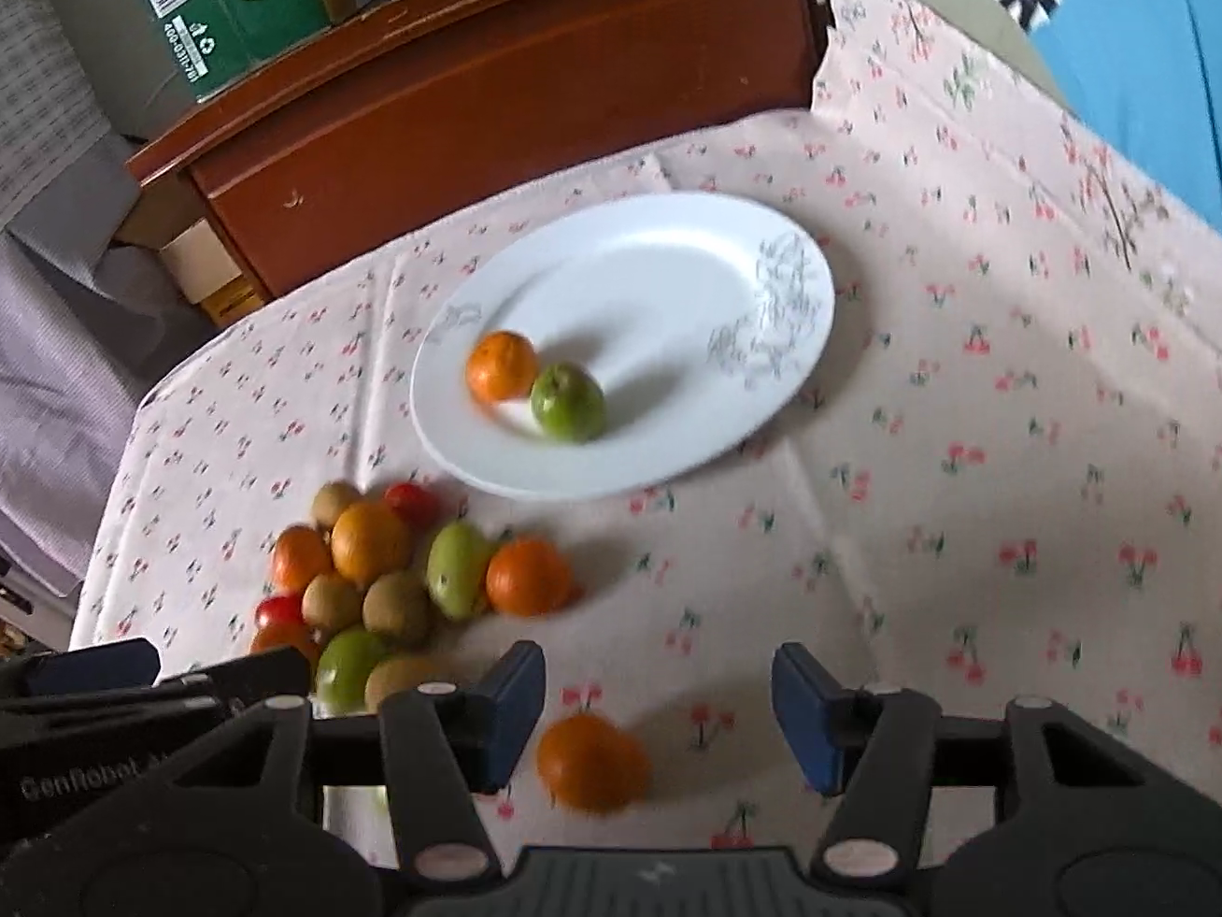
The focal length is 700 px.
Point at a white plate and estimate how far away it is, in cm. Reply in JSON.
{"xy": [719, 418], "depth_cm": 26.7}
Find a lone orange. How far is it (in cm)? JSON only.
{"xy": [590, 760], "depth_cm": 17.8}
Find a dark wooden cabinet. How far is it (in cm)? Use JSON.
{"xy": [497, 81], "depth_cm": 37.2}
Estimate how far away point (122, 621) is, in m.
0.307
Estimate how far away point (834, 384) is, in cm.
27.5
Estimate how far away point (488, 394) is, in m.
0.297
